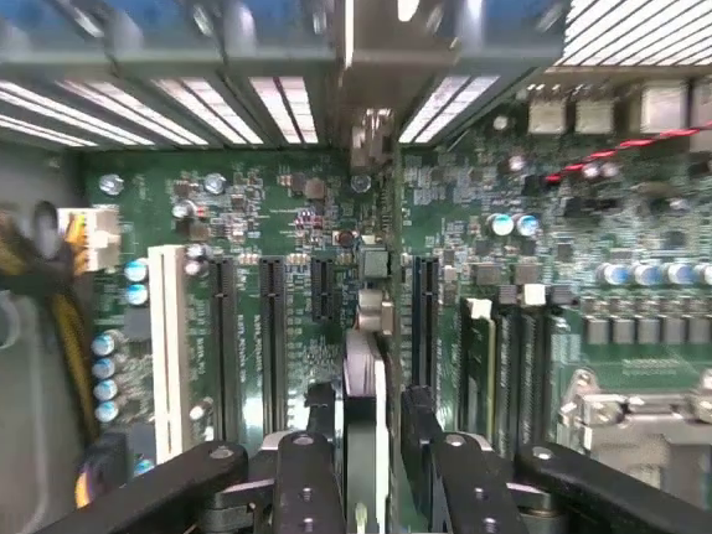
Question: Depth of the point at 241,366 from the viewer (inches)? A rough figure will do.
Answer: 8 inches

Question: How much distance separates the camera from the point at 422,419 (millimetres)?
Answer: 125 millimetres

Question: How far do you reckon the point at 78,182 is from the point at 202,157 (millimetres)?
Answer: 51 millimetres

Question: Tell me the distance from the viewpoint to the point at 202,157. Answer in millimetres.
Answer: 192 millimetres

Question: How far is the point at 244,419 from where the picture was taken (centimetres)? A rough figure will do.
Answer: 20 centimetres

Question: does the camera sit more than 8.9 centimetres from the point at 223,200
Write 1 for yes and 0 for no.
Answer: 1

